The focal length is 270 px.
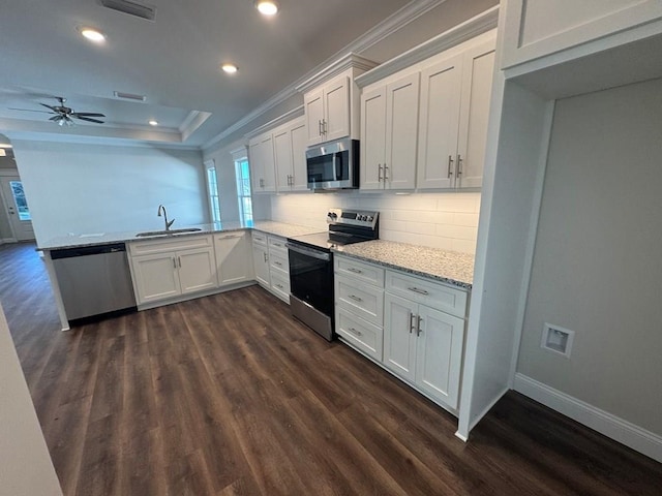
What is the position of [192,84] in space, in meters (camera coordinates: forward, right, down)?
(3.21, -1.64, -1.95)

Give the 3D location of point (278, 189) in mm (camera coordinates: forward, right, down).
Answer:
(3680, -710, -795)

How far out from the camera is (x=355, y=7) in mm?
1939

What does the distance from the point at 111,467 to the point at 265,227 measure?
9.38 ft

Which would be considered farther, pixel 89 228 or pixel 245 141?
pixel 89 228

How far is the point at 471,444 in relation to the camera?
1547mm

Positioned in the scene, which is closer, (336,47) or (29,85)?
(336,47)

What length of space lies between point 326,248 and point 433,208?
0.96m

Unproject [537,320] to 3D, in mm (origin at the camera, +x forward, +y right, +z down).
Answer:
(1810, 1380, 488)

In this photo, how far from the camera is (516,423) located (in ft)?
5.53

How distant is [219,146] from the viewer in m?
6.06

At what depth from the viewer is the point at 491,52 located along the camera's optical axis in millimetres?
1472

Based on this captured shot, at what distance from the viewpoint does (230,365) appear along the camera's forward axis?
91.4 inches

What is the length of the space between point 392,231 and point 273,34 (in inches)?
77.7

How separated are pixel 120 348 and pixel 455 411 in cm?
297

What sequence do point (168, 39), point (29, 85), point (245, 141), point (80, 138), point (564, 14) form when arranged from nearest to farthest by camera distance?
point (564, 14), point (168, 39), point (29, 85), point (245, 141), point (80, 138)

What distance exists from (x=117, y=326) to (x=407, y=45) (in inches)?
159

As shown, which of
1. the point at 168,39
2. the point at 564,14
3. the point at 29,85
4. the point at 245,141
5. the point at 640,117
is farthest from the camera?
the point at 245,141

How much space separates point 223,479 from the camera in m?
1.39

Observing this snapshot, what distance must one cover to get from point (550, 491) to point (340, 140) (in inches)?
103

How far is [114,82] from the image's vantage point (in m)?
3.12

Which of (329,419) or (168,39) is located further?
(168,39)

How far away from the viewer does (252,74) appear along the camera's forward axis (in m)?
3.00
